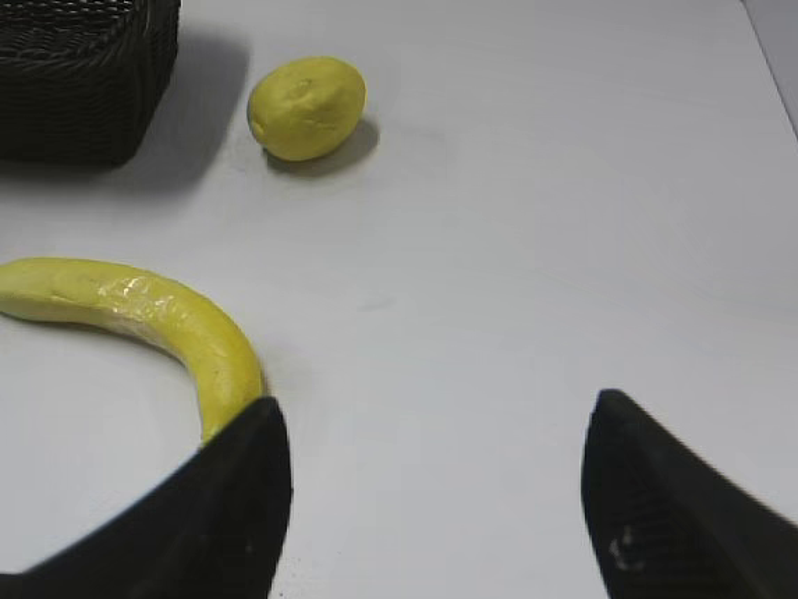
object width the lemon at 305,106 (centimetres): 9
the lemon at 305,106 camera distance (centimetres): 47
